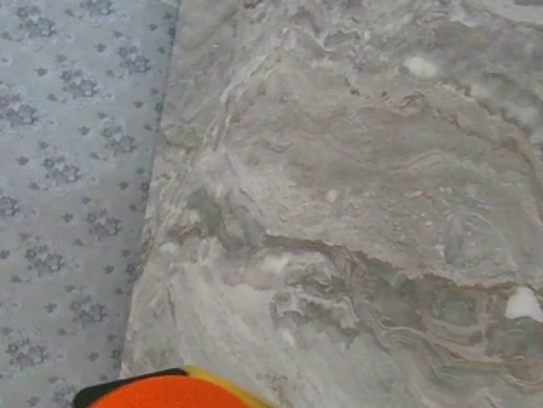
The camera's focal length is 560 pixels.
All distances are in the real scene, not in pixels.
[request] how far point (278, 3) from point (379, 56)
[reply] 18.0 centimetres
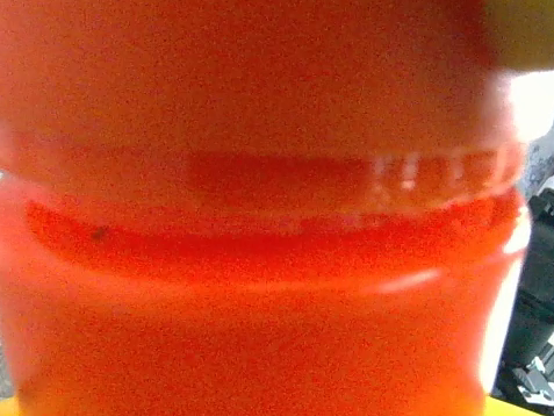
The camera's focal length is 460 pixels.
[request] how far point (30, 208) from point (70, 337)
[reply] 1.7 centimetres
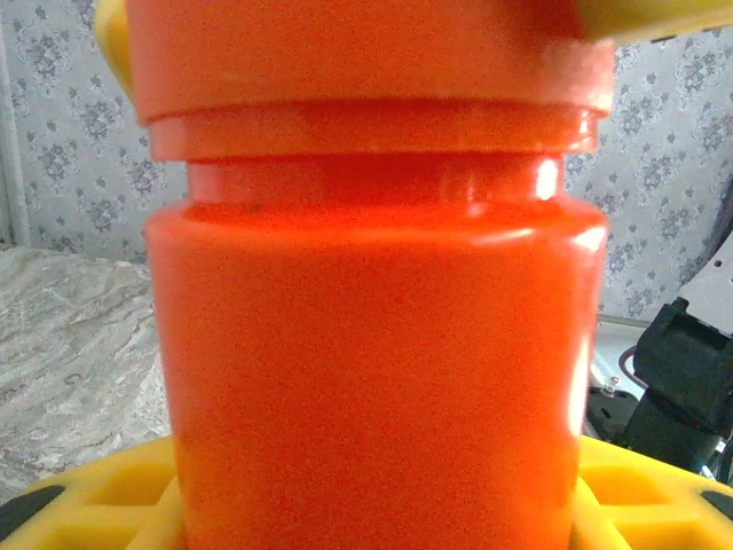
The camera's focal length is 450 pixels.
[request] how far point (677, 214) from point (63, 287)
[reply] 80.7 centimetres
